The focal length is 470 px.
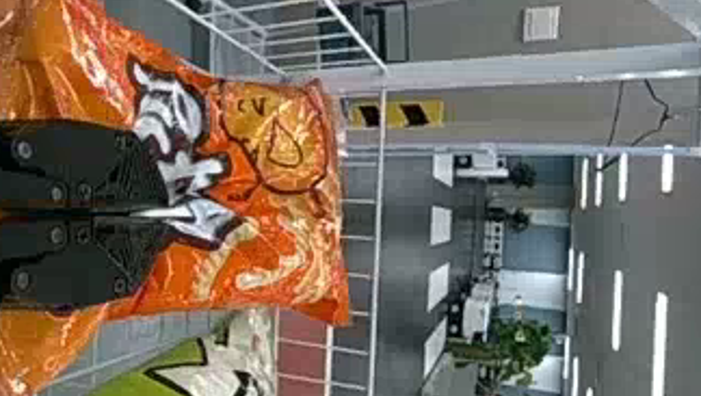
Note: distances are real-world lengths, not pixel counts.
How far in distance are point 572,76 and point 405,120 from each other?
1735 millimetres

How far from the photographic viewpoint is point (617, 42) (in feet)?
5.722

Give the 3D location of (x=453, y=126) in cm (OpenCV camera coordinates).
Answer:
(41.6, -29.0, 195.4)

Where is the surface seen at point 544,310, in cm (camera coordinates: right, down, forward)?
(319.1, 187.0, 787.0)

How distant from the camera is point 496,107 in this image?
6.149 ft

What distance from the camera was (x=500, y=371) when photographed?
7.117 m

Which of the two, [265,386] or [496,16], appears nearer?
[265,386]

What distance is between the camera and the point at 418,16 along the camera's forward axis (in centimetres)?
199.2

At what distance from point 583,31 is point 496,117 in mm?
422

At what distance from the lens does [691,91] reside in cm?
166.6

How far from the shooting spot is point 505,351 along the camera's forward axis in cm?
735.6

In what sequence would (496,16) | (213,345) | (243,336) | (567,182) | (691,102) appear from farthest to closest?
1. (567,182)
2. (496,16)
3. (691,102)
4. (243,336)
5. (213,345)

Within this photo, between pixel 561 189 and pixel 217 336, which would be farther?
pixel 561 189

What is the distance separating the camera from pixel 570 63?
0.972 ft

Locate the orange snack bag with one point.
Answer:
(236,267)

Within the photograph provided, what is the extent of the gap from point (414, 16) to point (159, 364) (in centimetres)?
199.1

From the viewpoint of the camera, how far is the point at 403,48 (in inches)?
63.77

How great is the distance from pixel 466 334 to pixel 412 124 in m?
6.270
